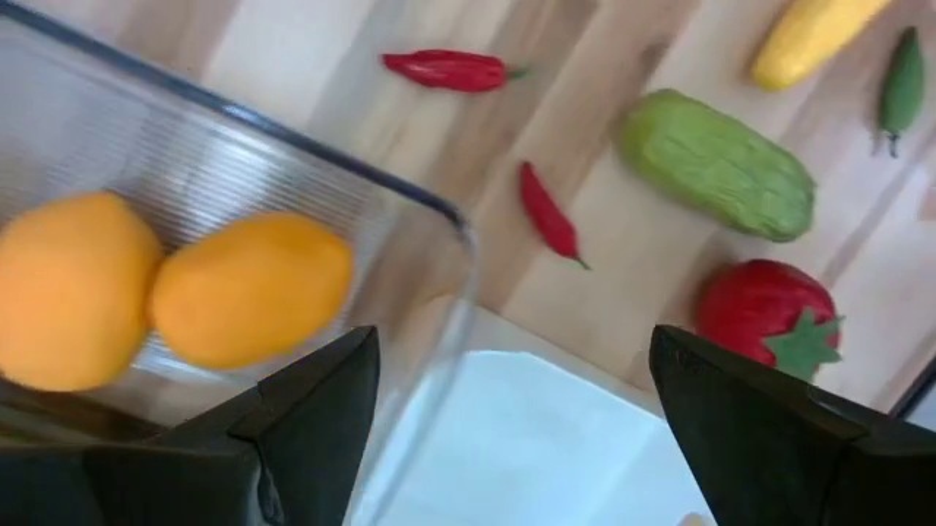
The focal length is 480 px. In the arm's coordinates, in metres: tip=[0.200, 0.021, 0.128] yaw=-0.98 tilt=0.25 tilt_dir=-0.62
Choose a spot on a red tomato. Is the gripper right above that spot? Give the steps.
Red tomato: at (758, 294)
Spot straight below the gripper: (429, 238)
Gap right in the picture ~ 0.161 m
Gap up in the picture ~ -0.029 m
Picture right, in the arm's axes = (cos(yaw), sin(yaw)) = (cos(-0.98), sin(-0.98)) = (0.557, -0.830)
Picture up, in the arm's axes = (-sin(yaw), cos(yaw)) = (0.830, 0.557)
Move = gap right * picture right + gap up * picture up = 0.161 * (0.557, -0.830) + (-0.029) * (0.830, 0.557) = (0.066, -0.150) m
Goal = tip + move = (0.200, 0.021) + (0.066, -0.150) = (0.266, -0.129) m
Length of the move = sqrt(0.066**2 + (-0.150)**2) = 0.164 m
Lined up (within 0.02 m)? 0.164 >= 0.02, so no
